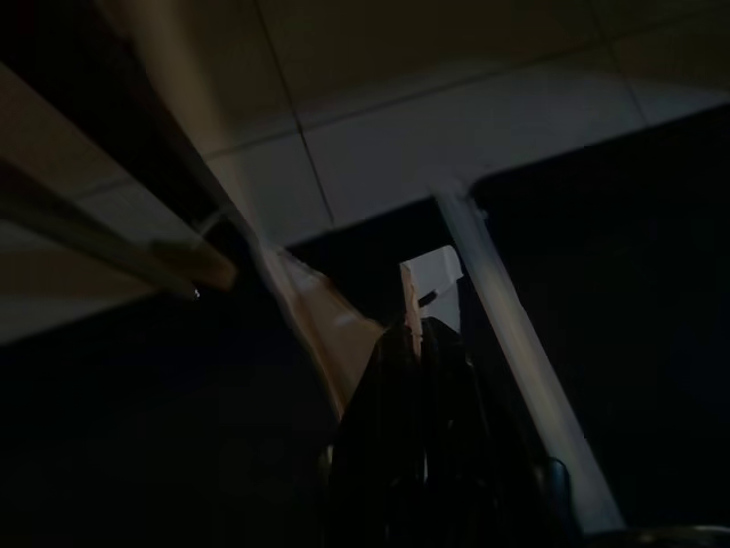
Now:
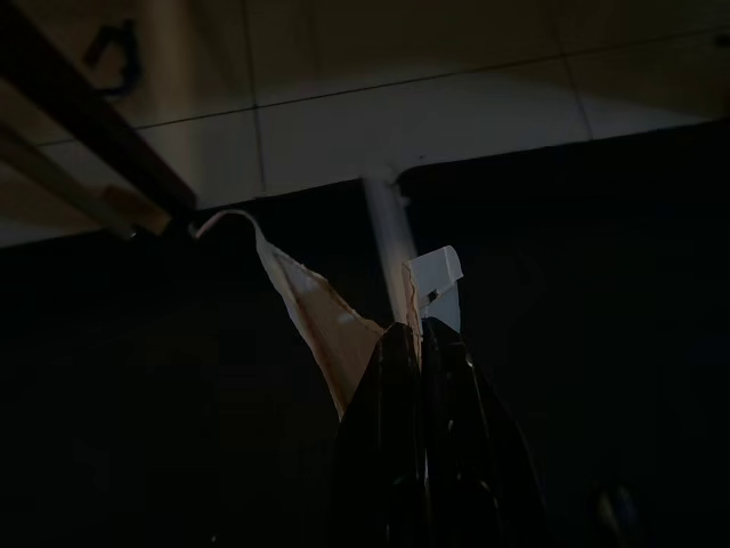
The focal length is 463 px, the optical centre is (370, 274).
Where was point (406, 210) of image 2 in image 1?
[486, 224]
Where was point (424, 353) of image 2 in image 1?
on the gripper
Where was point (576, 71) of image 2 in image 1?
[620, 56]
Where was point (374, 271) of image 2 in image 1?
[468, 293]
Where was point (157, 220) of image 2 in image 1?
[221, 274]
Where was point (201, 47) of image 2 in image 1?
[221, 65]
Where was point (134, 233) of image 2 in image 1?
[195, 291]
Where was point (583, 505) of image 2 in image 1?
[708, 488]
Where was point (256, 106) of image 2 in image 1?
[301, 129]
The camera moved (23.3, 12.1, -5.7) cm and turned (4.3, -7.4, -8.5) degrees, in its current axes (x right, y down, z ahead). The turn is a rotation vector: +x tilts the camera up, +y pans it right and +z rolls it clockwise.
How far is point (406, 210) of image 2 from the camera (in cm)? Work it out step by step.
Same point in image 1: (486, 224)
Lens distortion: small
Corrected for the turn = (486, 224) rotated by (-4.3, 7.4, 8.5) degrees = (555, 280)
Shift in x = 555 − 406 = 149 px
Pixels from centre = 555 − 370 = 185 px
Depth = (focal length × move right − pixels from centre × move ahead) / shift = (463 × 23.3 − 185 × (-5.7)) / 149 = (10787.9 − (-1054.5)) / 149 = 11842.4 / 149 = 79.5 cm
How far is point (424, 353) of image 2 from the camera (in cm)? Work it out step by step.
Same point in image 1: it moves with the camera, so can't triangulate
Depth by eye ≈ 9.3 cm
